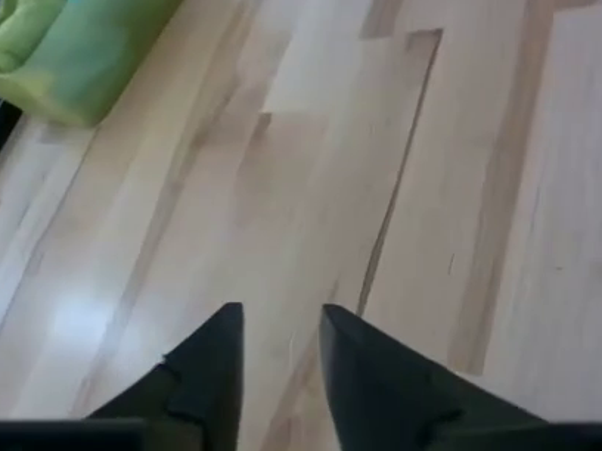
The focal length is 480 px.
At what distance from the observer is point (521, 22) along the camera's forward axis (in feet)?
0.70

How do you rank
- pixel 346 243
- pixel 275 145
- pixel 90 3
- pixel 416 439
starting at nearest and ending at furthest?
pixel 416 439 < pixel 346 243 < pixel 275 145 < pixel 90 3

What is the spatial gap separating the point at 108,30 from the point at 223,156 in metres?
0.14

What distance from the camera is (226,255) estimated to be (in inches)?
8.59

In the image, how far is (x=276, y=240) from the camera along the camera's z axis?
0.21m

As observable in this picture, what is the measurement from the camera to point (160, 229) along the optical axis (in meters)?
0.24

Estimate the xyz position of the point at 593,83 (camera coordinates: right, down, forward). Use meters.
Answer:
(0.103, -0.051, 0.186)

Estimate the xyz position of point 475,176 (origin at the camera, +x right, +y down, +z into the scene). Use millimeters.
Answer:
(64, -18, 187)

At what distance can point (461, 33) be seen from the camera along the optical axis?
22.3cm

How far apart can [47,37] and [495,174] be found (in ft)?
0.88

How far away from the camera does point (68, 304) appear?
248 mm

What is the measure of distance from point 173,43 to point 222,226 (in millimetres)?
170

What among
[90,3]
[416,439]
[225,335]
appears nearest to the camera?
[416,439]

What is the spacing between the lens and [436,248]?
0.18m

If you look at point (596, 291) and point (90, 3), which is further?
point (90, 3)

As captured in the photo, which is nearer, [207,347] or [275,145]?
[207,347]

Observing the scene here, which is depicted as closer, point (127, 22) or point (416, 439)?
point (416, 439)

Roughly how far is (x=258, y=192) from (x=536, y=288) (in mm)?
122

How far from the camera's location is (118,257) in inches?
9.79

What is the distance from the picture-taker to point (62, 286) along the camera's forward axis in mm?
257

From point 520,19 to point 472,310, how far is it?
0.13 meters

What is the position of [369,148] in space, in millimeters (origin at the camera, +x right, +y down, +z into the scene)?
(29, -33, 214)

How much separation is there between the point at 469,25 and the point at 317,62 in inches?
2.84
